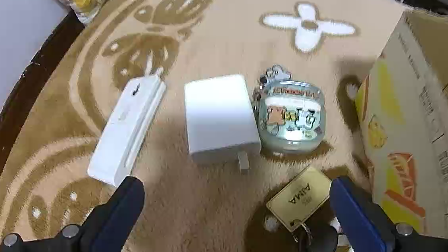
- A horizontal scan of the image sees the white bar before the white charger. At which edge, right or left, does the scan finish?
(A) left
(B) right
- B
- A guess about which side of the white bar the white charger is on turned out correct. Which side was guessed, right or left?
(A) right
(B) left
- A
